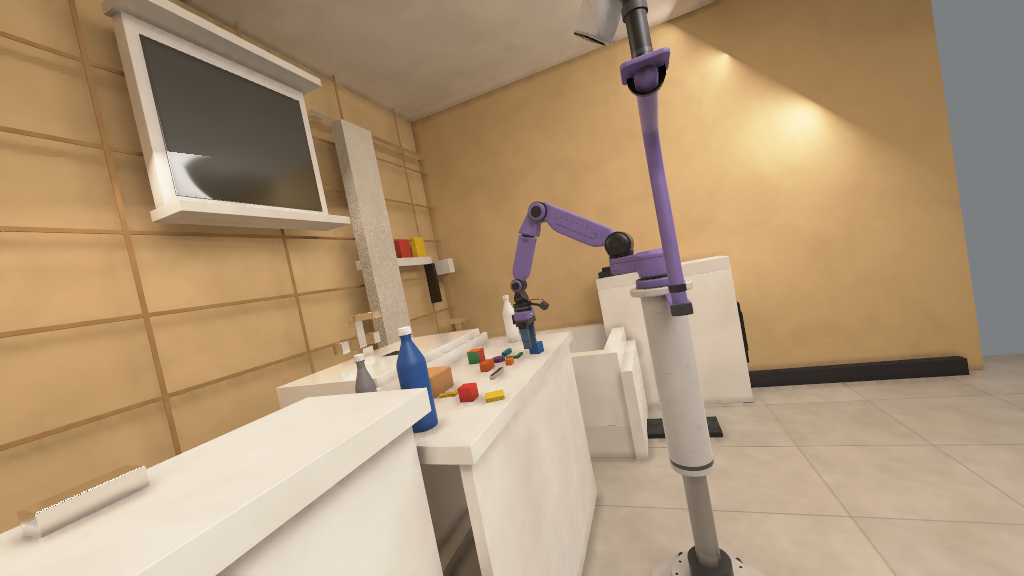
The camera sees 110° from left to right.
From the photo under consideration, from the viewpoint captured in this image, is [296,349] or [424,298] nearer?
[296,349]

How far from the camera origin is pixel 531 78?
2.872 metres

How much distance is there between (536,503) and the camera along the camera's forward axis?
1021 mm

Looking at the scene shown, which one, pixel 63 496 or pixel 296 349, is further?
pixel 296 349

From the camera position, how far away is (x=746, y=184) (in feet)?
8.059

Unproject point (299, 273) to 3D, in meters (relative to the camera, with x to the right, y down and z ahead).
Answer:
(-1.160, -0.079, 1.988)

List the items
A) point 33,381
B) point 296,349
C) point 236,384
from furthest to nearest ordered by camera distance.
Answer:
point 296,349 → point 236,384 → point 33,381

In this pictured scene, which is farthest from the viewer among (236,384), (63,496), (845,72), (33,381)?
(845,72)

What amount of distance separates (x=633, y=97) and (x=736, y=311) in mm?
1654

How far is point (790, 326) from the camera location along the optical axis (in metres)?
2.455

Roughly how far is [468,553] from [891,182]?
10.169 feet

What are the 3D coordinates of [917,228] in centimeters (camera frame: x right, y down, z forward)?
(243.1, -35.7, 218.4)

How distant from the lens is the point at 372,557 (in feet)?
1.974

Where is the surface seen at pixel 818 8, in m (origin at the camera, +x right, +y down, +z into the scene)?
(1.880, -1.714, 2.234)

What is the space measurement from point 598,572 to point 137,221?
214.1cm

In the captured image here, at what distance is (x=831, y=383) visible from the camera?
2357 millimetres

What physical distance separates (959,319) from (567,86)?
2.891 meters

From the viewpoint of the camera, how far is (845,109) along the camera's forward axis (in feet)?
7.349

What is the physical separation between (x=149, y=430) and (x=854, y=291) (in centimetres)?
366.5

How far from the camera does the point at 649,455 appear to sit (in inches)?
76.65

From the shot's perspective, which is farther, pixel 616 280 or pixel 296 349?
pixel 616 280

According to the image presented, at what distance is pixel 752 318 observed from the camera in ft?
8.289

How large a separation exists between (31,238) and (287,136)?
1.004m
